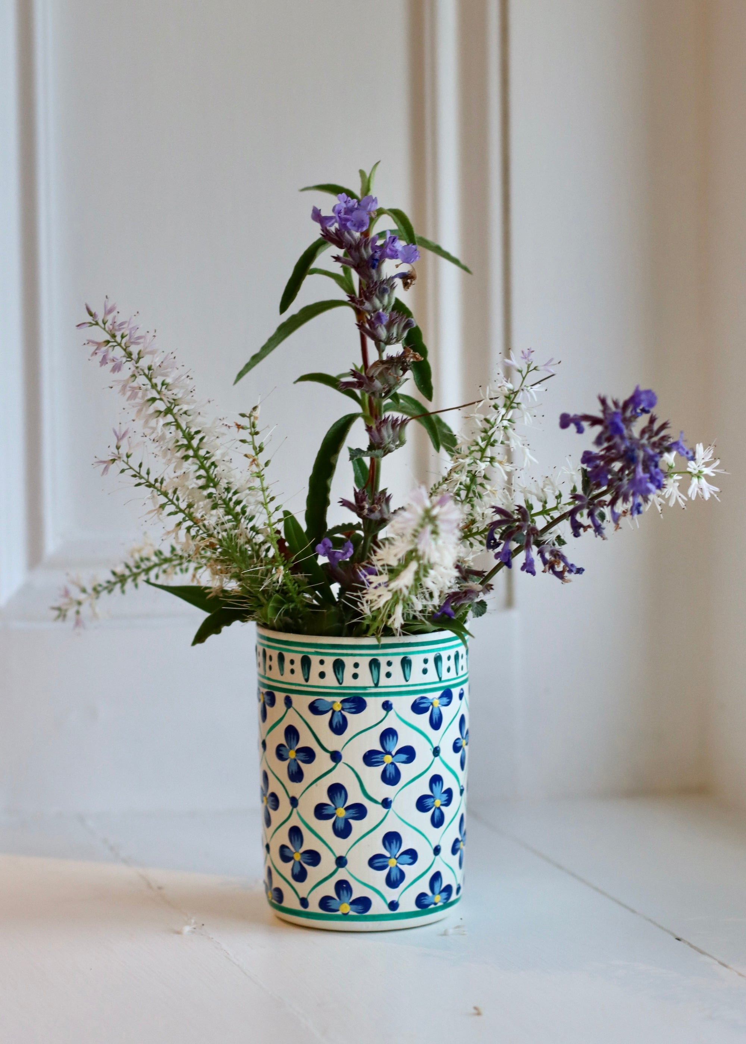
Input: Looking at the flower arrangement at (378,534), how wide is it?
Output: The flower arrangement at (378,534) is approximately 222 millimetres in width.
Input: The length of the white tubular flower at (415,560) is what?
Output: End to end, the white tubular flower at (415,560) spans about 50 millimetres.
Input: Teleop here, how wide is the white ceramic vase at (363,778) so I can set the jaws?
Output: The true width of the white ceramic vase at (363,778) is 73 millimetres.
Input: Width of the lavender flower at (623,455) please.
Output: In reality, the lavender flower at (623,455) is 43 millimetres wide.
